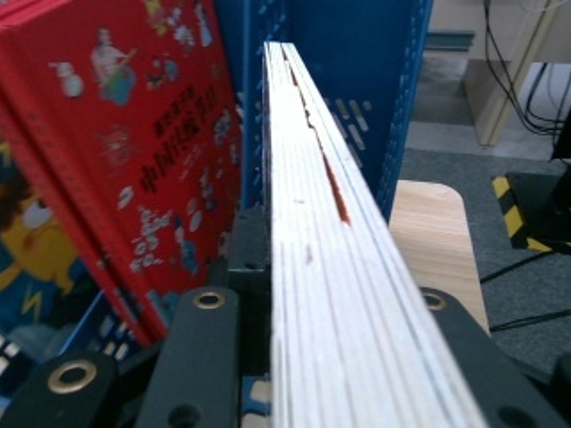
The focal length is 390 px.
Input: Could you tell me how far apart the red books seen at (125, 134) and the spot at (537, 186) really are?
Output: 1.433 m
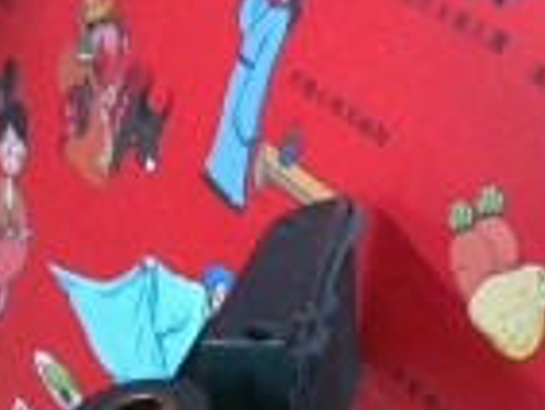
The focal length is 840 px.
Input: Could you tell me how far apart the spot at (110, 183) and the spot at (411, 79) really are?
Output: 0.077 m
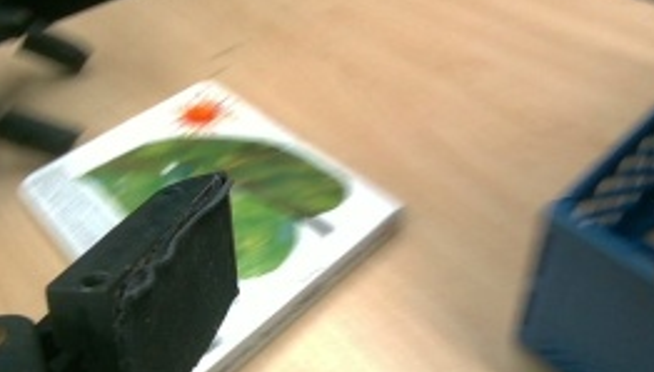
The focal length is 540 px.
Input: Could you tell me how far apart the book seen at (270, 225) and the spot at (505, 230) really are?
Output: 0.120 m
